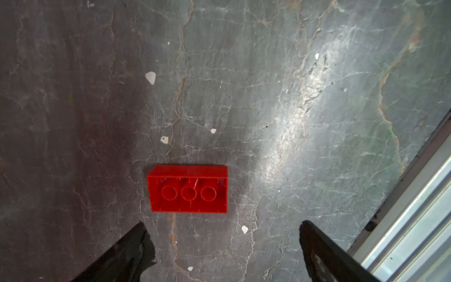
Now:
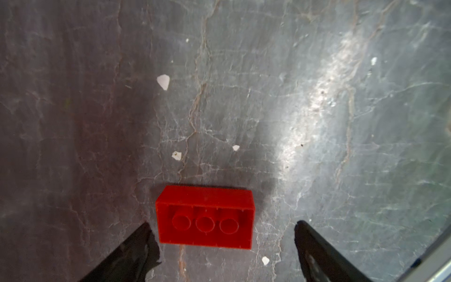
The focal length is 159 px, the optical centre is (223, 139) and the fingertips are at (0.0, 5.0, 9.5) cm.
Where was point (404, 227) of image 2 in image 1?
[355, 193]
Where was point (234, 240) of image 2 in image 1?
[213, 205]
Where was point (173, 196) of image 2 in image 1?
[162, 172]
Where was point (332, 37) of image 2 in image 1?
[282, 38]
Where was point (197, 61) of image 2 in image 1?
[177, 60]
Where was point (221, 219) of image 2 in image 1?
[202, 188]
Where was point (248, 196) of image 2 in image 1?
[224, 170]
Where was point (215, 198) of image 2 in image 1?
[196, 171]
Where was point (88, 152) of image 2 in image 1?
[88, 139]
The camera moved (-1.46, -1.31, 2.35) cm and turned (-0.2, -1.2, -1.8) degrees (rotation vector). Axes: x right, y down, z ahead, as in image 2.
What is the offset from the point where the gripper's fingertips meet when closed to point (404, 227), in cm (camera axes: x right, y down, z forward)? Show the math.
Match in image 1: (355, 193)
Lens distortion: small
Corrected for the turn = (355, 193) rotated by (0.2, 1.2, 1.8) degrees = (359, 198)
Shift in x = 359 - 404 = -45 px
Pixels from centre = 359 - 223 = 136 px
Depth = (focal length * move right - pixels from centre * move ahead) / shift = (159 * (-1.46) - 136 * 2.35) / (-45) = (-232.14 - 319.6) / (-45) = -551.74 / (-45) = 12.3 cm
Right of the camera ≈ 14.0 cm
Down from the camera ≈ 6.4 cm
Offset = (right, down, depth) - fingertips = (14.0, 6.4, 12.3) - (0.0, 5.0, 9.5) = (14.0, 1.4, 2.8) cm
Between the fingers? no
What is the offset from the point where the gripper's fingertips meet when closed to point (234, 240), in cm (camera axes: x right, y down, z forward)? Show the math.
Match in image 1: (213, 205)
Lens distortion: small
Corrected for the turn = (213, 205) rotated by (0.2, 1.2, 1.8) degrees = (214, 204)
Shift in y = 204 - 240 = -36 px
Pixels from centre = 204 - 139 = 65 px
Depth = (focal length * move down - pixels from centre * move ahead) / shift = (159 * (-1.31) - 65 * 2.35) / (-36) = (-208.29 - 152.75) / (-36) = -361.04 / (-36) = 10.0 cm
Right of the camera ≈ 0.7 cm
Down from the camera ≈ 5.9 cm
Offset = (right, down, depth) - fingertips = (0.7, 5.9, 10.0) - (0.0, 5.0, 9.5) = (0.7, 0.9, 0.5) cm
Between the fingers? maybe
